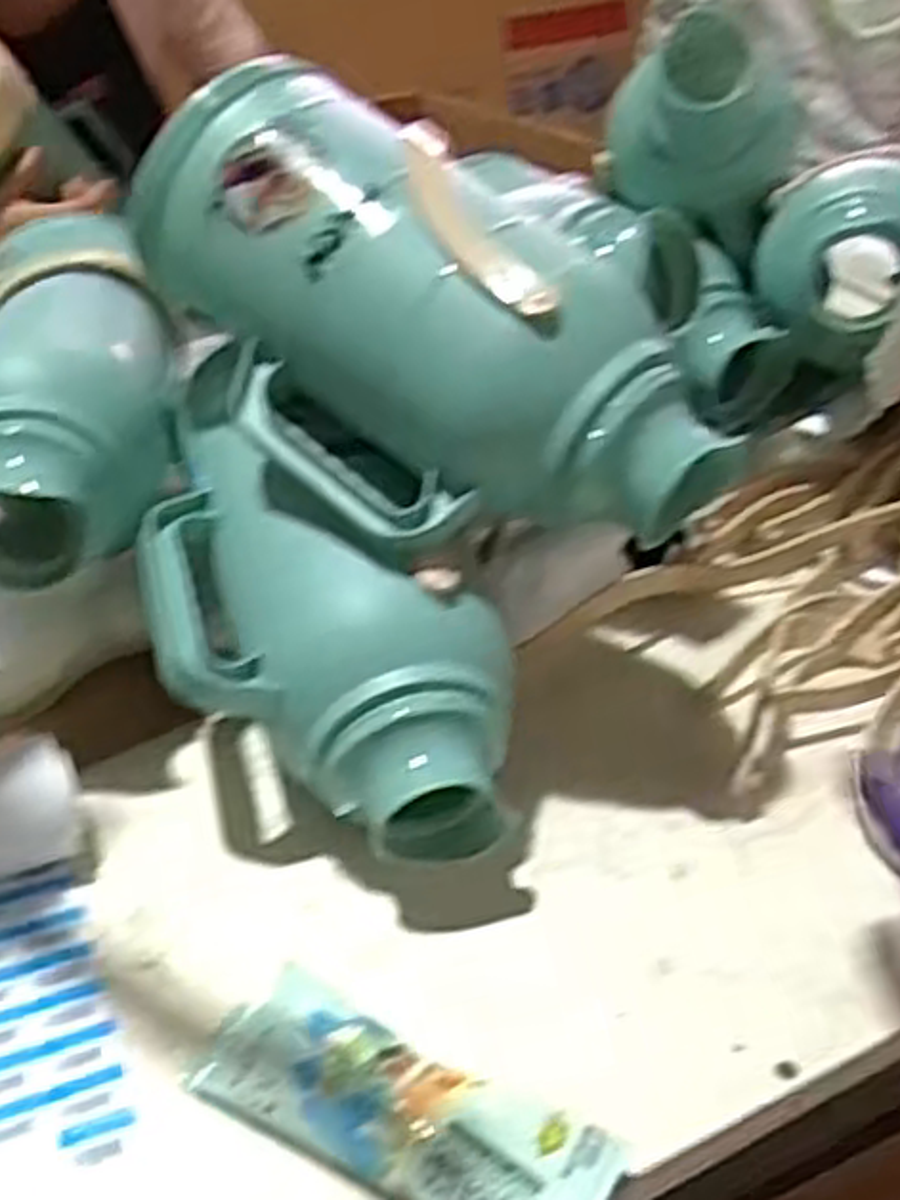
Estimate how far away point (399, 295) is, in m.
0.596
